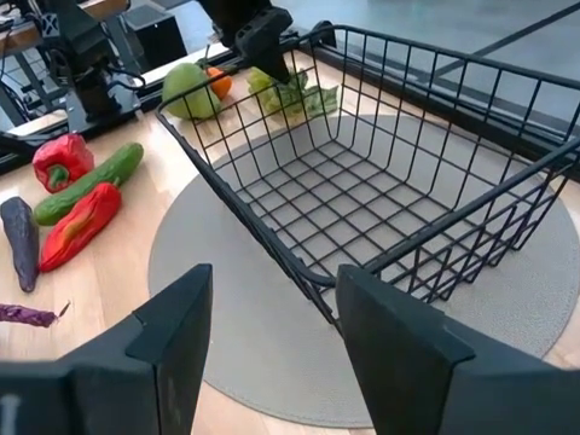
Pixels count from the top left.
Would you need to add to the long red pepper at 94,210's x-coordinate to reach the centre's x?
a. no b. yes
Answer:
b
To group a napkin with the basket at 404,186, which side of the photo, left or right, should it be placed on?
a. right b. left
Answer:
a
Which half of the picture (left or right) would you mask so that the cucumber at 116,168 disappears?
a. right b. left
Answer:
b
